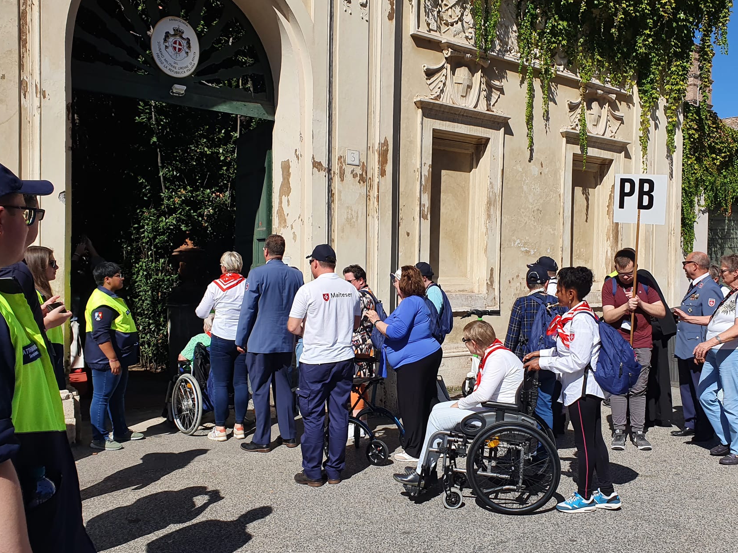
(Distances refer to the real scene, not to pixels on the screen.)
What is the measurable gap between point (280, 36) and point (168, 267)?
5015 millimetres

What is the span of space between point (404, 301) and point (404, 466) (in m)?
1.45

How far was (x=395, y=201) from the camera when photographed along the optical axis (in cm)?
919

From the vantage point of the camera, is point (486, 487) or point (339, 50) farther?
point (339, 50)

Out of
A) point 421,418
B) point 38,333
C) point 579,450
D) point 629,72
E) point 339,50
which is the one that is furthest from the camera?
point 629,72

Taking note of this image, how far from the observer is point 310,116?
27.6ft

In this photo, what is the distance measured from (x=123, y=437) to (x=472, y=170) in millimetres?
6400

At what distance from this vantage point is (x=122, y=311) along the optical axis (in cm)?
636

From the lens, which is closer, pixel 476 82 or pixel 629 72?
pixel 476 82

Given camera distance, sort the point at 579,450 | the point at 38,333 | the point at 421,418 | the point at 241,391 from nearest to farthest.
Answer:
the point at 38,333
the point at 579,450
the point at 421,418
the point at 241,391

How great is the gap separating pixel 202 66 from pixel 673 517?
22.8 feet

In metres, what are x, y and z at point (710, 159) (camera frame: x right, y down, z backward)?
(7.14, -2.45, -14.26)

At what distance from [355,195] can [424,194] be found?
1247mm

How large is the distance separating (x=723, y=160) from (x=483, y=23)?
25.4 feet

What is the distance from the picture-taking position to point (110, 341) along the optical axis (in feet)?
20.4

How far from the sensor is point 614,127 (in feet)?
40.5

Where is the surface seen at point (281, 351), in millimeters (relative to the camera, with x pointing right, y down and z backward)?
(-825, 705, -6483)

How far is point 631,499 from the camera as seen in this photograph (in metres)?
5.29

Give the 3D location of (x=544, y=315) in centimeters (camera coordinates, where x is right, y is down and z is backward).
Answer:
(180, 40, -701)

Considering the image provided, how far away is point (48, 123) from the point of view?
652 cm

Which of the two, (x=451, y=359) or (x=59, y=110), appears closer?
(x=59, y=110)

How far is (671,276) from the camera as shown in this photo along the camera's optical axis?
13277 millimetres

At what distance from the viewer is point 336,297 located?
5713 mm
